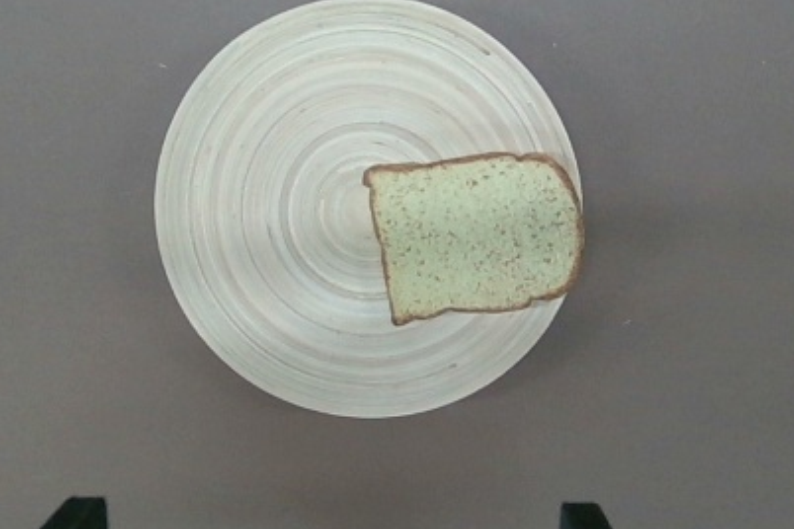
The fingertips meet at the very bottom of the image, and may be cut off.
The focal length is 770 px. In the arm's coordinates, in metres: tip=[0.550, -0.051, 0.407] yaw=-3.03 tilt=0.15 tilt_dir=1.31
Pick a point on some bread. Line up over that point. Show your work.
Bread: at (482, 233)
Going straight down, the gripper lands at: (401, 191)
Error right in the image ≈ 0.056 m
Error up in the image ≈ -0.027 m
Image right, in the arm's axes = (cos(yaw), sin(yaw)) = (cos(-3.03), sin(-3.03)) = (-0.994, -0.111)
Image up, in the arm's axes = (-sin(yaw), cos(yaw)) = (0.111, -0.994)
Move = error right * image right + error up * image up = 0.056 * (-0.994, -0.111) + (-0.027) * (0.111, -0.994) = (-0.059, 0.021) m
Goal = tip + move = (0.550, -0.051) + (-0.059, 0.021) = (0.491, -0.030) m
Length of the move = sqrt((-0.059)^2 + 0.021^2) = 0.063 m
Lined up to begin with (within 0.02 m)? 0.063 >= 0.02, so no
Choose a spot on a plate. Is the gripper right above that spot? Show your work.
Plate: at (342, 85)
Going straight down, the gripper lands at: (401, 191)
Error right in the image ≈ -0.040 m
Error up in the image ≈ 0.073 m
Image right, in the arm's axes = (cos(yaw), sin(yaw)) = (cos(-3.03), sin(-3.03)) = (-0.994, -0.111)
Image up, in the arm's axes = (-sin(yaw), cos(yaw)) = (0.111, -0.994)
Move = error right * image right + error up * image up = -0.040 * (-0.994, -0.111) + 0.073 * (0.111, -0.994) = (0.048, -0.068) m
Goal = tip + move = (0.550, -0.051) + (0.048, -0.068) = (0.598, -0.119) m
Length of the move = sqrt(0.048^2 + (-0.068)^2) = 0.083 m
Lined up (within 0.02 m)? 0.083 >= 0.02, so no
